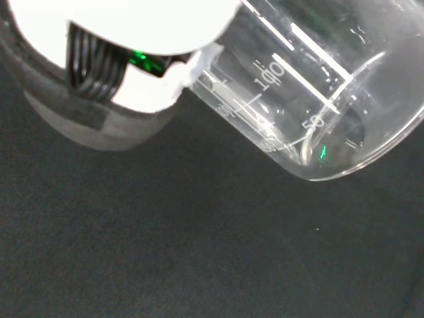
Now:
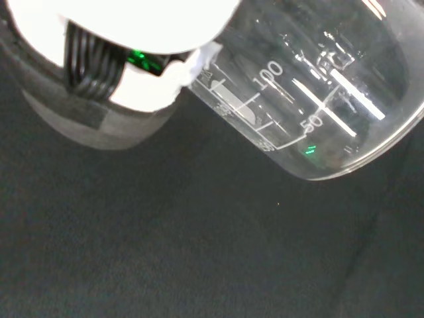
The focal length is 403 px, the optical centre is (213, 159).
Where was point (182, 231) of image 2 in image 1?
[211, 260]
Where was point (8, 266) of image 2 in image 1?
[33, 299]
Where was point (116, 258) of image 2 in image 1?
[142, 291]
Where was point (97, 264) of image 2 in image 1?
[123, 297]
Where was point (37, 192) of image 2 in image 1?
[61, 221]
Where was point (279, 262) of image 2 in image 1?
[322, 295]
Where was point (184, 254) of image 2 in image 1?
[215, 285]
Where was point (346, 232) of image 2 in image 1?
[399, 260]
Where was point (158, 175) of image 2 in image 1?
[183, 200]
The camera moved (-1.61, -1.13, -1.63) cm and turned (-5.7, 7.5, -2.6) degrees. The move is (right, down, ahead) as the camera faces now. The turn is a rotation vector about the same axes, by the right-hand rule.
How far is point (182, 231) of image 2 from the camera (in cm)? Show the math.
Same point in image 1: (211, 260)
Lens distortion: small
Without the rotation = (211, 260) rotated by (5.7, -7.5, 2.6) degrees = (155, 218)
Shift in x = 155 - 182 = -27 px
Pixels from centre = 155 - 213 = -58 px
Depth = (focal length * move right - pixels from centre * move ahead) / shift = (403 * (-1.61) - (-58) * (-1.63)) / (-27) = (-648.83 - 94.54) / (-27) = -743.37 / (-27) = 27.5 cm
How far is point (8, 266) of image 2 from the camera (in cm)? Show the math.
Same point in image 1: (33, 299)
Lens distortion: small
Without the rotation = (33, 299) rotated by (5.7, -7.5, 2.6) degrees = (-34, 254)
Shift in x = -34 - 8 = -42 px
Pixels from centre = -34 - 213 = -247 px
Depth = (focal length * move right - pixels from centre * move ahead) / shift = (403 * (-1.61) - (-247) * (-1.63)) / (-42) = (-648.83 - 402.61) / (-42) = -1051.44 / (-42) = 25.0 cm
